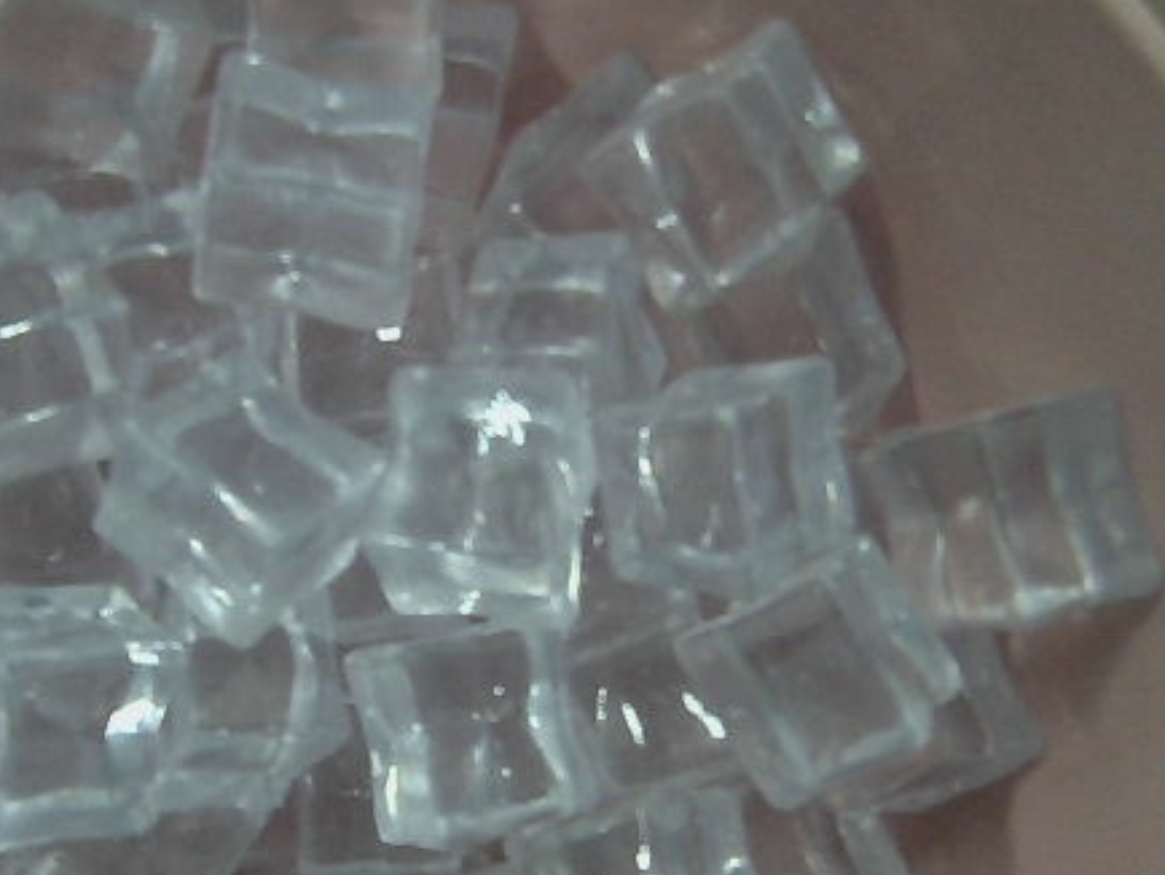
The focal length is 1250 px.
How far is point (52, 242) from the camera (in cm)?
14.5
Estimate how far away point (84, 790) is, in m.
0.146
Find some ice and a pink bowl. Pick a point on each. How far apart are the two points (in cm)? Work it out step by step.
Ice: at (1005, 516), depth: about 14.6 cm
Pink bowl: at (1067, 213), depth: about 13.5 cm
Offset in the image plane: about 3.2 cm
Depth offset = 14.6 - 13.5 = 1.1 cm
Total distance = sqrt(offset in the image plane^2 + depth offset^2) = sqrt(3.2^2 + 1.1^2) = 3.4 cm
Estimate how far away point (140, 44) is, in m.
0.144
